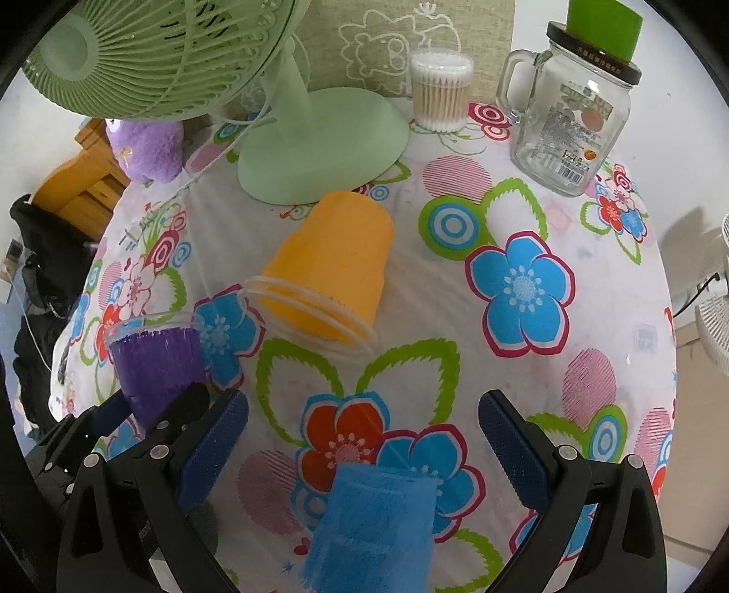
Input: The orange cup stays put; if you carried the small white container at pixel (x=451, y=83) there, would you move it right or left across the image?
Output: Left.
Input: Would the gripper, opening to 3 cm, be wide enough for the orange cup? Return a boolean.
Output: False
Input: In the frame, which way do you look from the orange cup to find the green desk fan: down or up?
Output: Up.
